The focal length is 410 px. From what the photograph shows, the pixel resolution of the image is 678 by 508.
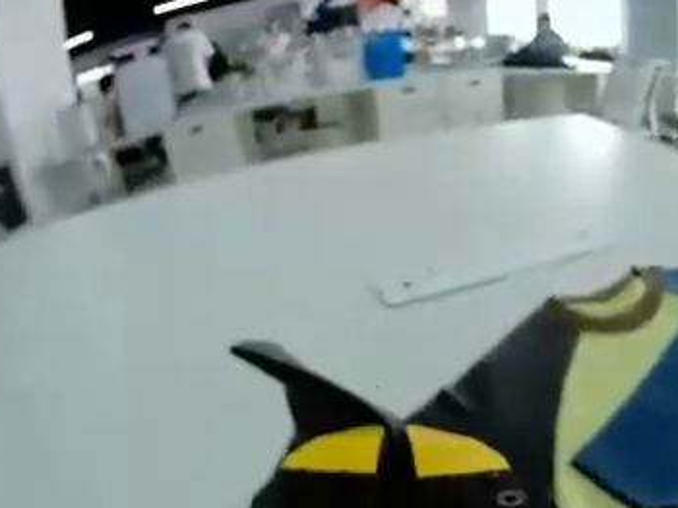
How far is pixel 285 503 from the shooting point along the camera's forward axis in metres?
0.072

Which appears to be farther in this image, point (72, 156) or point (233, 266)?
point (72, 156)

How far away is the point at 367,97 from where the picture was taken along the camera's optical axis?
7.472 ft

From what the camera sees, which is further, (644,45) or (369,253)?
(644,45)

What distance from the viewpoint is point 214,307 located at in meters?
0.434

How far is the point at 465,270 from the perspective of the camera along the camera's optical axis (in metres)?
0.414

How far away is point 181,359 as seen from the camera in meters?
0.365

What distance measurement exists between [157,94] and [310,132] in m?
2.575

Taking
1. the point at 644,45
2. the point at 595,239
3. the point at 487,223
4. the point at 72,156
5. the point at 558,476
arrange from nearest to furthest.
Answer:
the point at 558,476
the point at 595,239
the point at 487,223
the point at 72,156
the point at 644,45

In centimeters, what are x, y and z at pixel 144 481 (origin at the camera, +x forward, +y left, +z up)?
(24.5, 14.9, -16.4)

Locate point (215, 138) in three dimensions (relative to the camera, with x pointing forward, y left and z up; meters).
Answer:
(2.094, 0.672, 0.612)

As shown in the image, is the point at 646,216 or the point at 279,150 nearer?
the point at 646,216

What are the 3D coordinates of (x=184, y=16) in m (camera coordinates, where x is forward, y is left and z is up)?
(5.403, 2.540, 3.681)

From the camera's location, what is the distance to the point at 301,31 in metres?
5.612

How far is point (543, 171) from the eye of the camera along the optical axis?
625mm

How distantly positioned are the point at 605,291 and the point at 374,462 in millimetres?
347

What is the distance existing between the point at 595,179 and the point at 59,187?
2.756 metres

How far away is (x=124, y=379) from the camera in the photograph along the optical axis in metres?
0.348

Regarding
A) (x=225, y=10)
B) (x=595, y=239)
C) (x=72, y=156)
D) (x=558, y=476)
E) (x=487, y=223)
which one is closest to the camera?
(x=558, y=476)

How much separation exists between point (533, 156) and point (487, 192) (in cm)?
21.7

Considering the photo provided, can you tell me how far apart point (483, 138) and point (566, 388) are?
0.706m

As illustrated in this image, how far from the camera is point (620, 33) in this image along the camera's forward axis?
3.541 m

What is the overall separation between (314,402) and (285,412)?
0.169 metres
